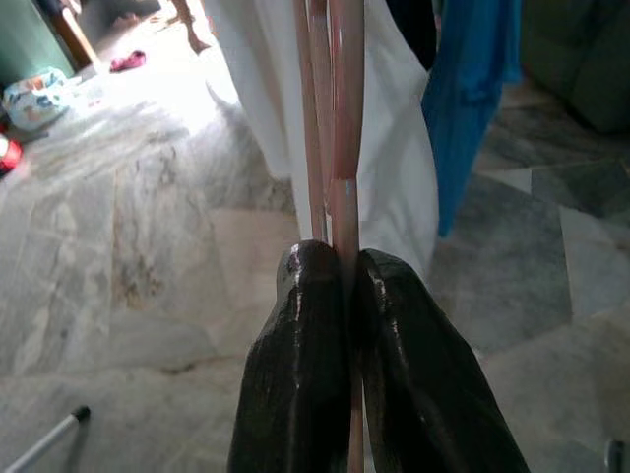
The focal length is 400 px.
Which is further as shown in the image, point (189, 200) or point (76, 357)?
point (189, 200)

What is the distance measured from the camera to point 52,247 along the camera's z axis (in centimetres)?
128.1

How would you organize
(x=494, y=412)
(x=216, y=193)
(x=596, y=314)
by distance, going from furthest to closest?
(x=216, y=193), (x=596, y=314), (x=494, y=412)

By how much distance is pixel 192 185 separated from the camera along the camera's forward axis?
1361 millimetres

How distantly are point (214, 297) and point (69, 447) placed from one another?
426mm

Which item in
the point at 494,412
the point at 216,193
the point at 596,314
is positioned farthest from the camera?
the point at 216,193

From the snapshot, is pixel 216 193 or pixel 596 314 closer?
pixel 596 314

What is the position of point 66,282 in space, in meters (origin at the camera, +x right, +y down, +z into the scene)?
(-0.736, 0.133, 1.158)

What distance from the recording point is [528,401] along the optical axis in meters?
0.76

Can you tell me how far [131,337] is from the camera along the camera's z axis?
0.98 meters

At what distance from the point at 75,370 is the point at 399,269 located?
1103mm

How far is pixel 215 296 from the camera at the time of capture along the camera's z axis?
1.02m

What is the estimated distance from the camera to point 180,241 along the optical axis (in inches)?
46.48

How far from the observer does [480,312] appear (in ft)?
2.87

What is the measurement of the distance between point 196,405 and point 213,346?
0.13 m

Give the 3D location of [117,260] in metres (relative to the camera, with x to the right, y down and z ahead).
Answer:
(-0.595, 0.071, 1.176)

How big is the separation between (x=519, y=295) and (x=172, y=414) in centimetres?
79.6

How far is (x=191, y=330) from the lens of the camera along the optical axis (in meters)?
0.96

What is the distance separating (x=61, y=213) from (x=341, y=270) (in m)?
1.60

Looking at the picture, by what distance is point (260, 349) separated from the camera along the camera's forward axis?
0.06 metres

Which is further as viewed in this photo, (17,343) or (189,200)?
(189,200)

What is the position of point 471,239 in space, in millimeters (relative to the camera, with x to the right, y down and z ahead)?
(381, 8, 999)

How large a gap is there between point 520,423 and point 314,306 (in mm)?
832
